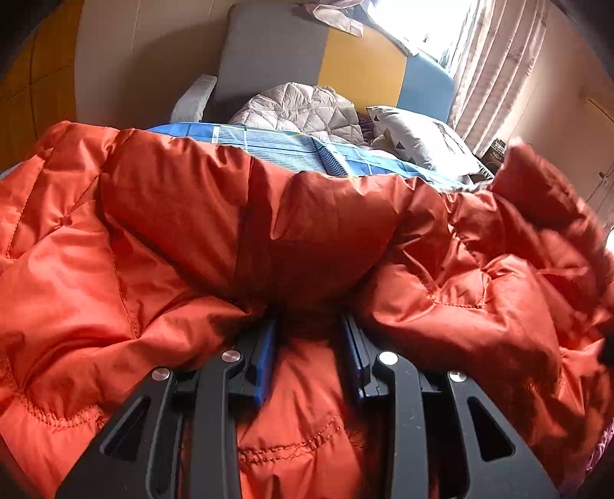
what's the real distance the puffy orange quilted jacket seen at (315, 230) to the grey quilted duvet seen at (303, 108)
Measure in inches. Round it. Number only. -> 27
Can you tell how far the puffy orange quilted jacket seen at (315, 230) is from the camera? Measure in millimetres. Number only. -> 88
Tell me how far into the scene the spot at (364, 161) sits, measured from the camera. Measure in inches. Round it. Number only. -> 13
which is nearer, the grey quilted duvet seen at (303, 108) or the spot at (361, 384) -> spot at (361, 384)
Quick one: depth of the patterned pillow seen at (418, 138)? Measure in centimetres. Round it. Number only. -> 61
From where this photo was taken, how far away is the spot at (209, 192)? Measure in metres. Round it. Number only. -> 0.08
